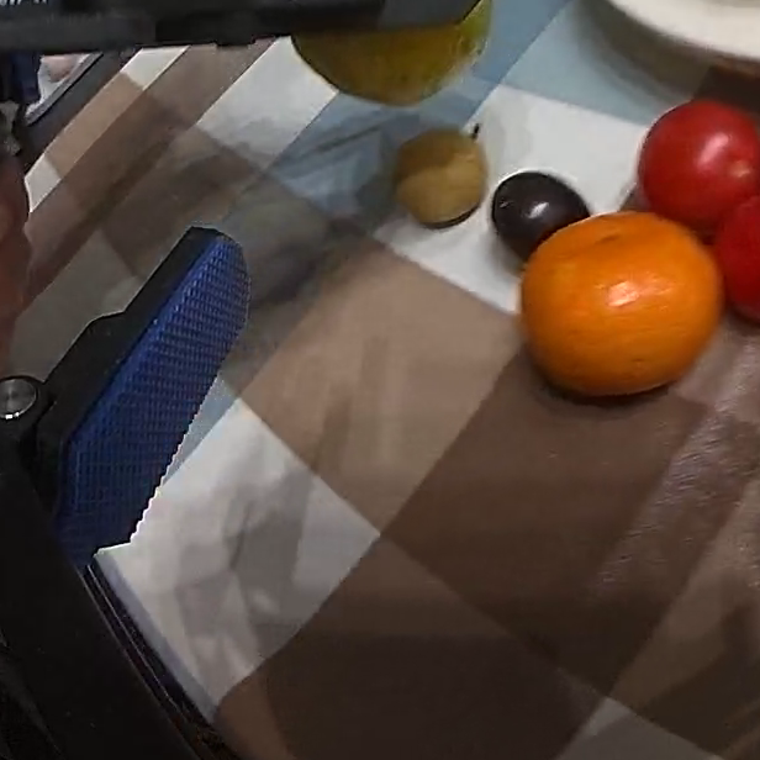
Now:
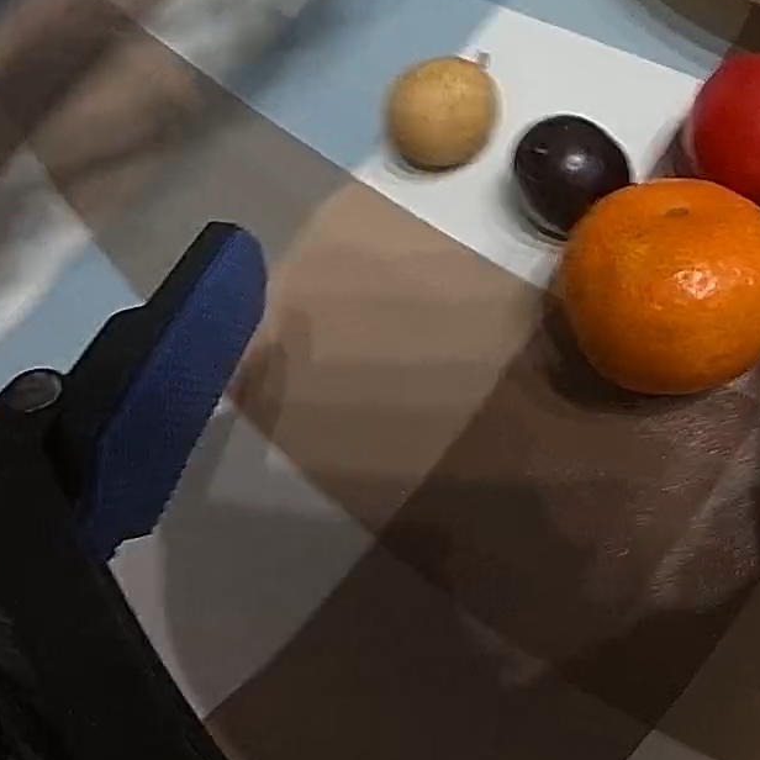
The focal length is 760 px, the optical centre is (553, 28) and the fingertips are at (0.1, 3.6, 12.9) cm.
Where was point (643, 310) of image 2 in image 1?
[570, 317]
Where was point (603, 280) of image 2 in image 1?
[542, 296]
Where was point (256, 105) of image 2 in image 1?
[290, 183]
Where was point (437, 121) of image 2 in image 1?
[434, 184]
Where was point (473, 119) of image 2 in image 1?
[464, 180]
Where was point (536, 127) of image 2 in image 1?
[504, 183]
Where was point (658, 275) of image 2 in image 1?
[583, 287]
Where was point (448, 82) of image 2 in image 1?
[443, 150]
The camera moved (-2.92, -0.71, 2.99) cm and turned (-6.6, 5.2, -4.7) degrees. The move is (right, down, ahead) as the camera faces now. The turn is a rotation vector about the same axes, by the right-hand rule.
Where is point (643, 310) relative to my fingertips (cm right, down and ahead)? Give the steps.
Match in image 1: (570, 317)
Lens distortion: large, but it mostly cancels out here
With the camera's turn undone = (570, 317) rotated by (6.6, -5.2, 4.7) degrees = (482, 219)
Disparity in x = 482 - 643 = -161 px
Pixels from centre = 482 - 553 = -71 px
Depth = (focal length * move right - pixels from centre * move ahead) / disparity = (760 * (-2.92) - (-71) * 2.99) / (-161) = (-2219.2 - (-212.29)) / (-161) = -2006.91 / (-161) = 12.5 cm
Right of the camera: about 1.6 cm
Down from the camera: about 4.9 cm
From the fingertips = (right, down, depth) - fingertips = (1.6, 4.9, 12.5) - (0.1, 3.6, 12.9) = (1.5, 1.3, -0.4) cm
Would the fingertips close on that exact spot? maybe
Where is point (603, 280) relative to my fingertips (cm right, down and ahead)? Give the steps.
Match in image 1: (542, 296)
Lens distortion: small
With the camera's turn undone = (542, 296) rotated by (6.6, -5.2, 4.7) degrees = (456, 198)
Disparity in x = 456 - 603 = -147 px
Pixels from centre = 456 - 553 = -97 px
Depth = (focal length * move right - pixels from centre * move ahead) / disparity = (760 * (-2.92) - (-97) * 2.99) / (-147) = (-2219.2 - (-290.03)) / (-147) = -1929.17 / (-147) = 13.1 cm
Right of the camera: about 0.9 cm
Down from the camera: about 4.5 cm
From the fingertips = (right, down, depth) - fingertips = (0.9, 4.5, 13.1) - (0.1, 3.6, 12.9) = (0.8, 0.9, 0.2) cm
Would the fingertips close on that exact spot? yes
